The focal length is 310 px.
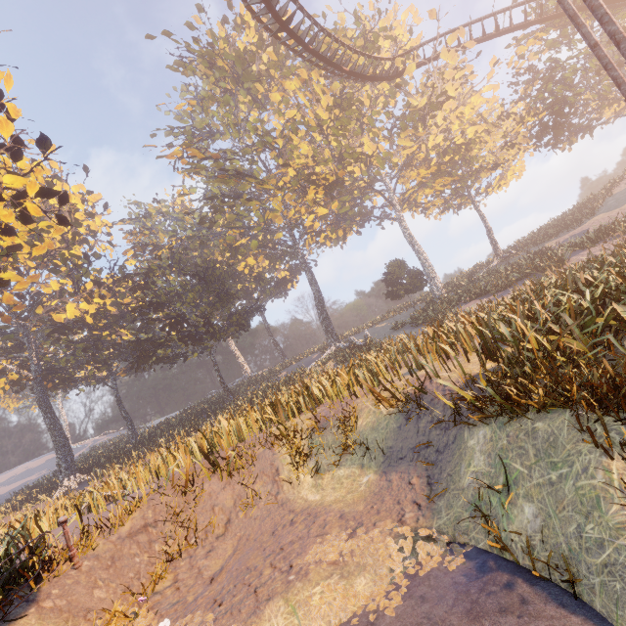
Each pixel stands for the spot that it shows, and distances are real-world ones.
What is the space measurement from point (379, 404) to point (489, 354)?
317cm

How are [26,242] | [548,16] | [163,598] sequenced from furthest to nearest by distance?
[26,242]
[548,16]
[163,598]

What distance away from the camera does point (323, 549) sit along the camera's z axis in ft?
17.4

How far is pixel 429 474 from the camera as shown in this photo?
19.6ft

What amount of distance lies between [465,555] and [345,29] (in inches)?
1624

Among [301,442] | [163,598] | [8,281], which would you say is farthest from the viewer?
[8,281]

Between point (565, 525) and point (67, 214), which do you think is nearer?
point (565, 525)

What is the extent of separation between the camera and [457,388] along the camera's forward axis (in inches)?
221

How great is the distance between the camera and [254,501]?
26.3ft

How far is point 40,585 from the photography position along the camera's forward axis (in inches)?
222

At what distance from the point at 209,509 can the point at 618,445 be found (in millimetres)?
8257

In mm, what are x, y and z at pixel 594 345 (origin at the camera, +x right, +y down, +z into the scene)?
(4727, 551, 5262)

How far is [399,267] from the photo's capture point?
113 feet

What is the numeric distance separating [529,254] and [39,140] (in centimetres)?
3501

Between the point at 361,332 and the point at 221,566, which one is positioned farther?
the point at 361,332

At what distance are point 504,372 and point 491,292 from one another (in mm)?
20018

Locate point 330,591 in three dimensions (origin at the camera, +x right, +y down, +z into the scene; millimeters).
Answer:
(245, 3987, 4484)

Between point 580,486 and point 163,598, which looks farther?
point 163,598

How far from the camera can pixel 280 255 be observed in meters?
50.6

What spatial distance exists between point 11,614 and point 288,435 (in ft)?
19.6

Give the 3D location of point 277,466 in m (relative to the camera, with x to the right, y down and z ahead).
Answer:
(-0.99, 4.26, 8.72)

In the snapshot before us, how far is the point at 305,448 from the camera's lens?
8.85 m

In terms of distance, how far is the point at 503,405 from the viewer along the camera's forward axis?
5.18 meters
